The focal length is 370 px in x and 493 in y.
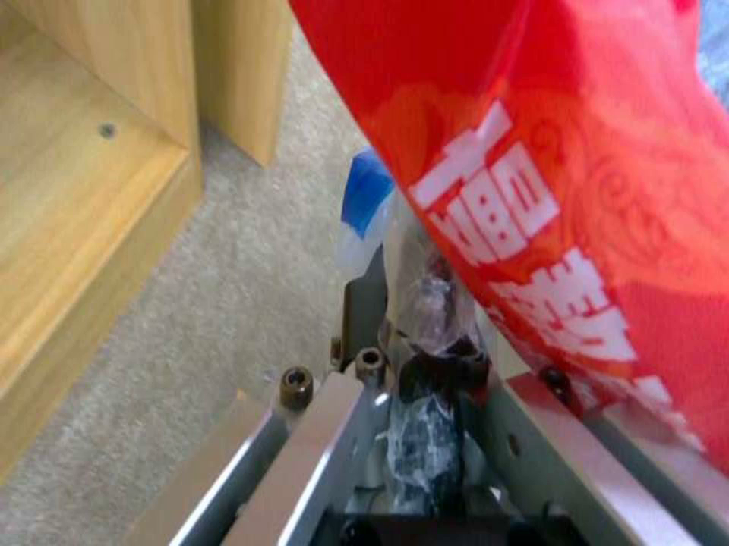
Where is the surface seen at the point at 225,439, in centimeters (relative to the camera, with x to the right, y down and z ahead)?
(-2.9, 2.6, 7.8)

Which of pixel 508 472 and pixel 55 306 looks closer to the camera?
pixel 508 472

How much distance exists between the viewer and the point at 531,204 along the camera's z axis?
6.4 cm

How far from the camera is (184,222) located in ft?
1.53

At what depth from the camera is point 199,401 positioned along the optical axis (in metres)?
0.41

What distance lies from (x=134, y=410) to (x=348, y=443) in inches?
15.61

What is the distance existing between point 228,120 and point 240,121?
0.065 ft

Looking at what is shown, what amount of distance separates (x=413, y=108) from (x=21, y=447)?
0.45 meters

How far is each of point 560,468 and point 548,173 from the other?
0.142 ft

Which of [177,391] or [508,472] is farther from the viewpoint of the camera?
[177,391]

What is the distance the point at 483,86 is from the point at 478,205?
16mm

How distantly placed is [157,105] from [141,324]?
18.2 cm

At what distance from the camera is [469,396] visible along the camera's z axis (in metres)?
0.10

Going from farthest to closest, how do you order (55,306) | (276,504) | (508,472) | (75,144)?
1. (75,144)
2. (55,306)
3. (508,472)
4. (276,504)

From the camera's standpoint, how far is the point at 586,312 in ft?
0.23

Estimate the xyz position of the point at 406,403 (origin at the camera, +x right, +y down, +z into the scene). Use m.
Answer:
(0.012, 0.026, 0.098)

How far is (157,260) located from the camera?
443 mm

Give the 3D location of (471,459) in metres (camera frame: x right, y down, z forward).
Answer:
(0.029, 0.038, 0.100)

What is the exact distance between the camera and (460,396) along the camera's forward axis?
9.7cm

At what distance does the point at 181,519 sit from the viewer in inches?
2.52

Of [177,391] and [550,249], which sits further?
[177,391]

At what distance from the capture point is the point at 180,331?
0.43 metres

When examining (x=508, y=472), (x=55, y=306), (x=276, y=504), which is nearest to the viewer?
(x=276, y=504)
